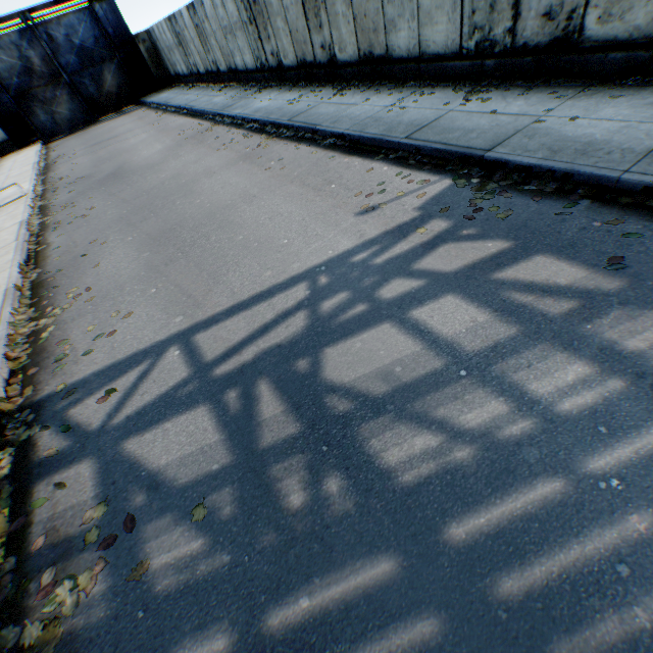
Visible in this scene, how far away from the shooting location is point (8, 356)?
16.2 feet

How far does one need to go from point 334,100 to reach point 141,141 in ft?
32.4

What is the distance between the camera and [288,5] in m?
10.9

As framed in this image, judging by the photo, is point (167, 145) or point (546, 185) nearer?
point (546, 185)

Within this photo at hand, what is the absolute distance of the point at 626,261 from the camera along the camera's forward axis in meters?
3.28

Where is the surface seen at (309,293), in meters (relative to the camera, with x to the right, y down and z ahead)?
(-0.22, -0.43, 4.25)

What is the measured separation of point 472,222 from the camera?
4.36 metres

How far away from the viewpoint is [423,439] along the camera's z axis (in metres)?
2.62

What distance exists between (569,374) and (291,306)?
2.94 m

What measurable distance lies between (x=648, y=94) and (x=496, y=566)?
7103mm

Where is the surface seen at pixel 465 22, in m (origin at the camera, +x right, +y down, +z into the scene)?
(2.97, -6.48, 6.97)

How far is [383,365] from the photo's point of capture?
10.5 feet

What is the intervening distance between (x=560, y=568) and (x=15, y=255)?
1099cm

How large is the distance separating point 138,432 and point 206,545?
4.99 ft

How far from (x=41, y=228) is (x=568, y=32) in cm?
1330

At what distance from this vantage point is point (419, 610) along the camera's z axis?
6.42 ft

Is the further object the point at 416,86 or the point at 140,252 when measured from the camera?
the point at 416,86

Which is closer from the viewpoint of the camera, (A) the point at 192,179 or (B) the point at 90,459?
(B) the point at 90,459

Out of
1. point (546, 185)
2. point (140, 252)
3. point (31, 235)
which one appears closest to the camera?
point (546, 185)

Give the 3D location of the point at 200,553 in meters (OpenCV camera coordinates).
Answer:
(-0.96, 1.73, 2.49)

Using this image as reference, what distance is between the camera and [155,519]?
108 inches

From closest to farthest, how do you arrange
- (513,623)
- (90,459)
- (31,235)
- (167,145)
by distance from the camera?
1. (513,623)
2. (90,459)
3. (31,235)
4. (167,145)

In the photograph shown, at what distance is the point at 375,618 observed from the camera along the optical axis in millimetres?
1983
